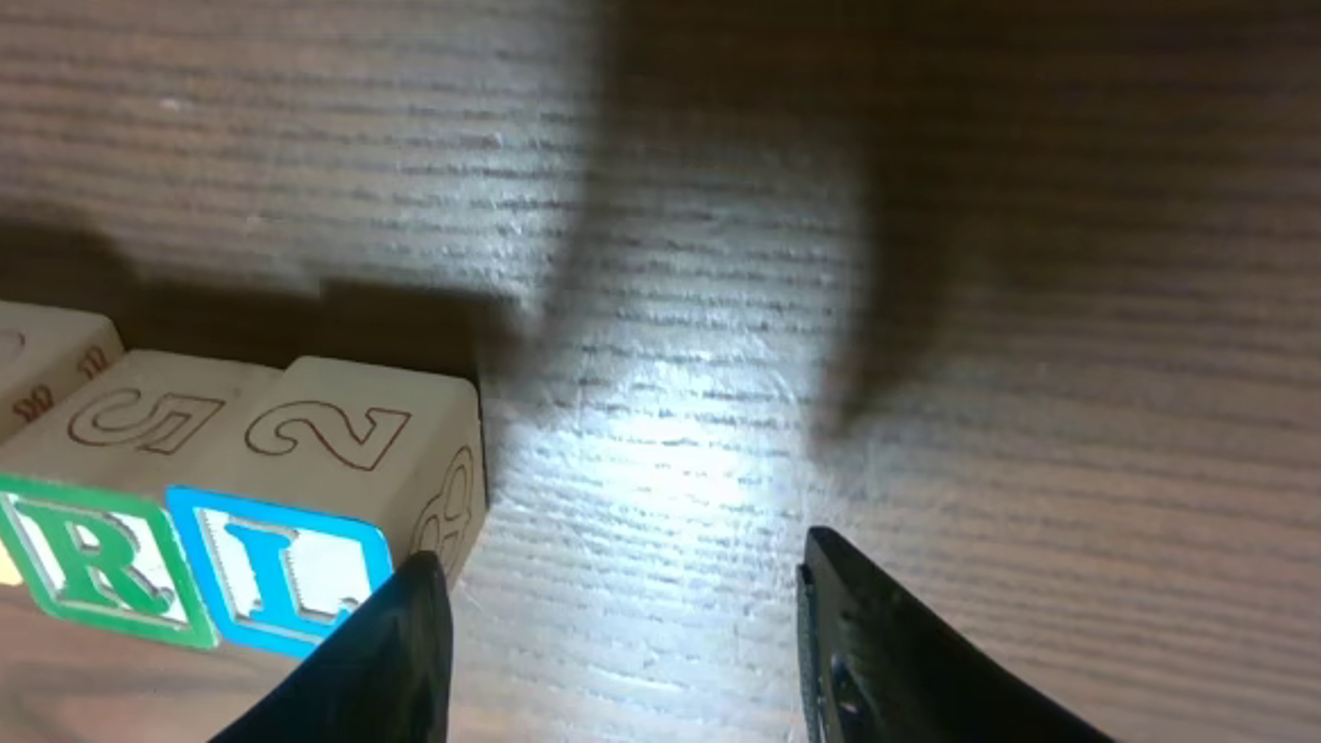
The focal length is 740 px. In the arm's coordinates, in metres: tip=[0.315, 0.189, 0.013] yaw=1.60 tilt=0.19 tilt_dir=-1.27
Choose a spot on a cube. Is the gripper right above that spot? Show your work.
Cube: at (78, 474)
Going straight down, the gripper lands at: (630, 484)
Offset right in the picture ≈ -0.069 m
Offset up in the picture ≈ 0.014 m
Picture right, in the arm's axes = (cos(yaw), sin(yaw)) = (cos(1.60), sin(1.60)) = (-0.029, 1.000)
Picture up, in the arm's axes = (-sin(yaw), cos(yaw)) = (-1.000, -0.029)
Move = offset right × picture right + offset up × picture up = -0.069 × (-0.029, 1.000) + 0.014 × (-1.000, -0.029) = (-0.012, -0.069) m
New position = tip + move = (0.315, 0.189) + (-0.012, -0.069) = (0.303, 0.120) m
Distance to move = √((-0.012)² + (-0.069)²) = 0.070 m
Lined up (within 0.02 m)? 0.070 ≥ 0.02, so no
